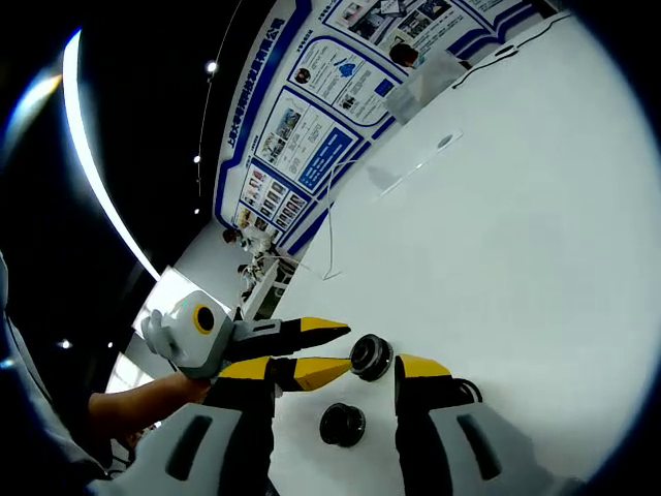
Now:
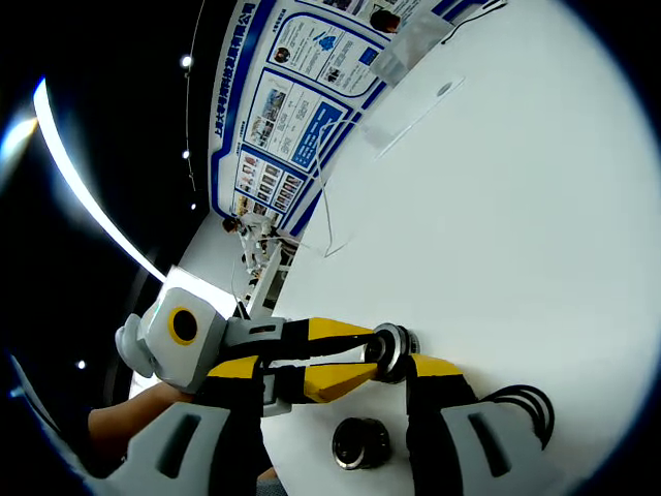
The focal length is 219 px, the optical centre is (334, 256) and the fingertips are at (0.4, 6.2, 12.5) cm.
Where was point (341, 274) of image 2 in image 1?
[337, 295]
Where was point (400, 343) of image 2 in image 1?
[378, 350]
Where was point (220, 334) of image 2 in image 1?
[229, 330]
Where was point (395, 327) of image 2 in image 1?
[377, 338]
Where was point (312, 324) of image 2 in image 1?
[303, 322]
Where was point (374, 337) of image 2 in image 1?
[359, 343]
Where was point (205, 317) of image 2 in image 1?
[220, 314]
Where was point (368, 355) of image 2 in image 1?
[353, 356]
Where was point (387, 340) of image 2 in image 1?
[370, 346]
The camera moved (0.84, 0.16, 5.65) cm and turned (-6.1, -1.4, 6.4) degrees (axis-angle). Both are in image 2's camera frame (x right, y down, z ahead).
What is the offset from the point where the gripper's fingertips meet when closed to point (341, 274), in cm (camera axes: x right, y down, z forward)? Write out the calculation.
Same point in image 1: (337, 295)
Lens distortion: small
Corrected for the turn = (337, 295) rotated by (6.1, 1.4, -6.4) degrees = (345, 271)
Disparity in x = 345 - 341 = 4 px, too small to triangulate
Estimated depth ~ 31.6 cm
Right of the camera = (x - centre x) * depth / focal length = (341 - 334) * 31.6 / 219 = 1.0 cm
Down from the camera = (y - centre y) * depth / focal length = (274 - 256) * 31.6 / 219 = 2.6 cm
From the fingertips = (right, down, depth) - fingertips = (1.0, 2.6, 31.6) - (0.4, 6.2, 12.5) = (0.6, -3.6, 19.1) cm
Between the fingers? no
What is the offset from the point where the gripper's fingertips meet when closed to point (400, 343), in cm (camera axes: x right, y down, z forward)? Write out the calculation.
Same point in image 1: (378, 350)
Lens distortion: small
Corrected for the turn = (378, 350) rotated by (6.1, 1.4, -6.4) degrees = (390, 318)
Disparity in y = 318 - 343 = -25 px
Pixels from centre = 318 - 256 = 62 px
Depth = (focal length * move down - pixels from centre * move ahead) / disparity = (219 * 0.16 - 62 * 5.65) / (-25) = (35.04 - 350.3) / (-25) = -315.26 / (-25) = 12.6 cm
Right of the camera ~ 4.1 cm
Down from the camera ~ 5.5 cm
From the fingertips = (right, down, depth) - fingertips = (4.1, 5.5, 12.6) - (0.4, 6.2, 12.5) = (3.7, -0.7, 0.1) cm
Between the fingers? maybe
